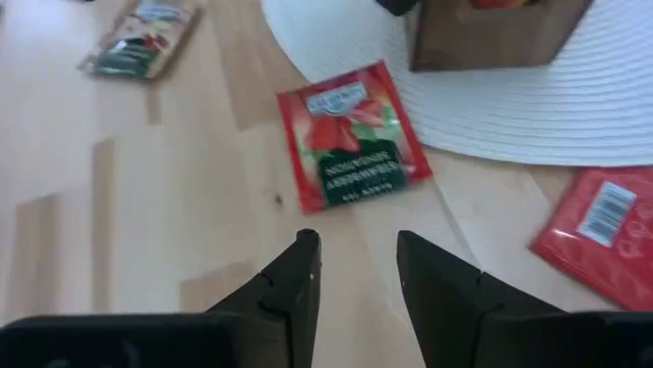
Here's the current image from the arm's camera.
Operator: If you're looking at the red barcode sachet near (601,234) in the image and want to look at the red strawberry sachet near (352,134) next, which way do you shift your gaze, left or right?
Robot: left
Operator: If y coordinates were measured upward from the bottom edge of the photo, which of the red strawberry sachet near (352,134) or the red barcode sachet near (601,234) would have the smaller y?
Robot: the red barcode sachet
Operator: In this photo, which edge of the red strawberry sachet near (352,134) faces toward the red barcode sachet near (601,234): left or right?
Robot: right
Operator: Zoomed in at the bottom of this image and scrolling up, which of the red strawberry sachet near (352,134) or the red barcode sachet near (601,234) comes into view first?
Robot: the red barcode sachet
